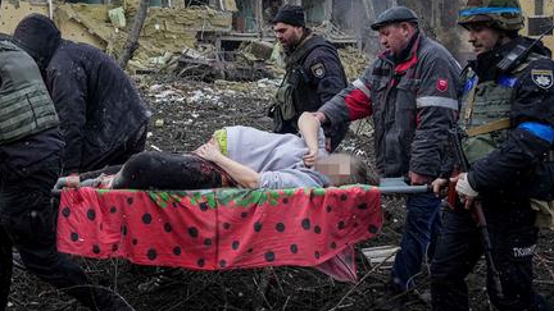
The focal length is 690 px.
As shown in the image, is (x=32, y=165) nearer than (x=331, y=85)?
Yes

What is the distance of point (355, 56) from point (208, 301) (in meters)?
24.4

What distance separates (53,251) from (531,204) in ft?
7.26

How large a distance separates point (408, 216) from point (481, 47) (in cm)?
128

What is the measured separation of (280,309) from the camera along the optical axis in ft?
13.5

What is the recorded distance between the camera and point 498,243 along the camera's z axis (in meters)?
3.00

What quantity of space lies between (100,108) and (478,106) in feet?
7.33

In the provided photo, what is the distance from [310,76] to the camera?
4.67 metres

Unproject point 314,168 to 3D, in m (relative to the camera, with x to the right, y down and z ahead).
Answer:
(0.22, 0.07, 4.03)

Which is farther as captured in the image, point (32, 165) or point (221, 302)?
point (221, 302)

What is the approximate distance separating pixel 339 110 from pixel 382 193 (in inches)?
30.3

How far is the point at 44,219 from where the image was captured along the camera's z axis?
3293mm

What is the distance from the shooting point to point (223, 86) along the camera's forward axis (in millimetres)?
17546

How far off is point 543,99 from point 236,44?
23152 millimetres

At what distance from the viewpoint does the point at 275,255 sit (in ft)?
11.4

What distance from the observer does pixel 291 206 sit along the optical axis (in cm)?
352

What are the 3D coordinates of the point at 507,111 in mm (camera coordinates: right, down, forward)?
(970, -186, 3000)

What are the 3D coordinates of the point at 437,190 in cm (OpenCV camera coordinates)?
(72, 16, 318)

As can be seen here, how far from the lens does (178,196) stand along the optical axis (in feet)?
11.5

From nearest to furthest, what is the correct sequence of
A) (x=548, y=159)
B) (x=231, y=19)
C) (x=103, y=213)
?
(x=548, y=159) < (x=103, y=213) < (x=231, y=19)

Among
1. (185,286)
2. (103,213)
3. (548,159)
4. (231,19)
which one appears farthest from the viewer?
(231,19)

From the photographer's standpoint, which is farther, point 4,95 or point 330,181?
point 330,181

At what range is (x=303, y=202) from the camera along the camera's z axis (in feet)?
11.6
